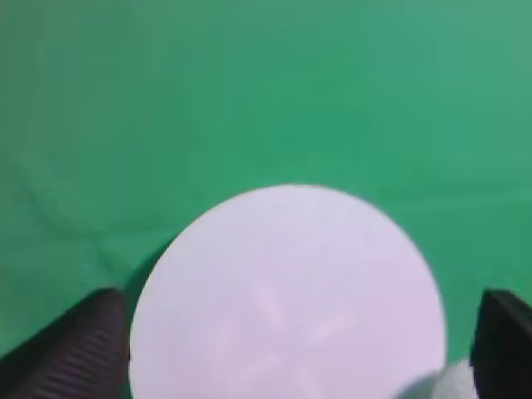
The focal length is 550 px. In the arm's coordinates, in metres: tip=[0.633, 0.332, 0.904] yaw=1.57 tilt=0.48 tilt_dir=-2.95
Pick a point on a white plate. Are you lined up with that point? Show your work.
White plate: pixel (286, 328)
Where the gripper would land: (323, 294)
Error right in the image: about -0.014 m
Error up in the image: about -0.013 m
Image right, in the arm's axes = (cos(yaw), sin(yaw)) = (cos(1.57), sin(1.57)) = (0.001, 1.000)
Image up, in the arm's axes = (-sin(yaw), cos(yaw)) = (-1.000, 0.001)
Move = error right * image right + error up * image up = -0.014 * (0.001, 1.000) + (-0.013) * (-1.000, 0.001) = (0.013, -0.014) m
Target = tip + move = (0.633, 0.332) + (0.013, -0.014) = (0.646, 0.318) m
Length of the move = sqrt(0.013^2 + (-0.014)^2) = 0.019 m
Lined up (within 0.02 m)? 0.019 < 0.02, so yes
